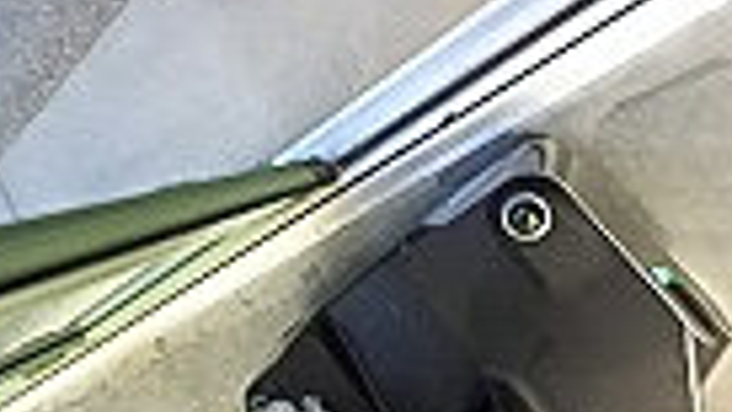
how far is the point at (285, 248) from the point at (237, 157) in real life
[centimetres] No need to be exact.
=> about 24 cm
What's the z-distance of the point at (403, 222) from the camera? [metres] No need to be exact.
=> about 0.90 m
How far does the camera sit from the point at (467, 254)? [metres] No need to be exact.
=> about 0.62 m
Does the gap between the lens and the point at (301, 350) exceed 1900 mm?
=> nope
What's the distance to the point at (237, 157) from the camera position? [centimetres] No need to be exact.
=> about 109 cm
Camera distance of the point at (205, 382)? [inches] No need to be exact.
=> about 48 in
